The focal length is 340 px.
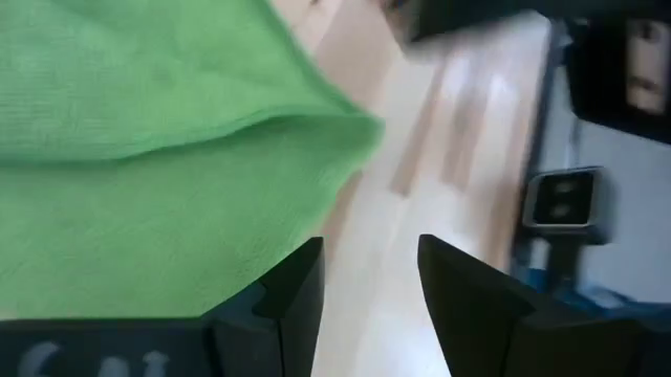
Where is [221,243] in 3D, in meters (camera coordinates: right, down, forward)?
(-0.051, 0.022, 0.147)

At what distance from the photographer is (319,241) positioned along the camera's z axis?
0.102 m

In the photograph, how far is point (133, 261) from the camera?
130mm

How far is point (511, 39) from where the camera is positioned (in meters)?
0.291

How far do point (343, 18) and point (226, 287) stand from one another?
162mm

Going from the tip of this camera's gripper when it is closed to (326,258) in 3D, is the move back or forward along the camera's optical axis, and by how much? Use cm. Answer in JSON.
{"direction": "forward", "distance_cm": 6.4}

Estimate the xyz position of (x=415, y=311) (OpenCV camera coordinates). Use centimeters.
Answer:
(4.5, 7.0, 19.8)

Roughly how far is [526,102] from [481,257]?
0.489 feet

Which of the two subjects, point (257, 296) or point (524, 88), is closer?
point (257, 296)

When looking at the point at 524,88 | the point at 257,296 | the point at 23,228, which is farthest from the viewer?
the point at 524,88

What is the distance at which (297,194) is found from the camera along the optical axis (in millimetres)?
167

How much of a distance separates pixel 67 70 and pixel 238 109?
6.4cm

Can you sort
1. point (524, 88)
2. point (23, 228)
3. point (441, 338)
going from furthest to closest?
point (524, 88) > point (23, 228) > point (441, 338)

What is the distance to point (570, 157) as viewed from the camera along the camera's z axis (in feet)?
1.039

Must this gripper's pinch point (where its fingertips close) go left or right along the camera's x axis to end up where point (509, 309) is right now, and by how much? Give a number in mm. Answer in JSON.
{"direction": "right", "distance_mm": 20}

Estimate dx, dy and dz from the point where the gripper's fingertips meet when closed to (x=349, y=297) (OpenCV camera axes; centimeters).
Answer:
(-0.4, 3.6, 6.7)

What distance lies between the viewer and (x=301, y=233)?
0.543ft

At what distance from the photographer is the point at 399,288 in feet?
0.637

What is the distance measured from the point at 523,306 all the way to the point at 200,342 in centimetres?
5.5

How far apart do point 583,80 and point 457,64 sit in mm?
119

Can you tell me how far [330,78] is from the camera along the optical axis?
0.190 metres

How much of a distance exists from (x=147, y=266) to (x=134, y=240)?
1.1 cm

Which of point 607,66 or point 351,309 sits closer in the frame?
point 607,66

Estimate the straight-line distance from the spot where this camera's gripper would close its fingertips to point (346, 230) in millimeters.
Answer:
72

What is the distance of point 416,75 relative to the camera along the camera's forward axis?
0.740 feet

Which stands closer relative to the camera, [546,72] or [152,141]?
[152,141]

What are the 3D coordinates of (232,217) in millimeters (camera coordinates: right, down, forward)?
(-47, 11, 151)
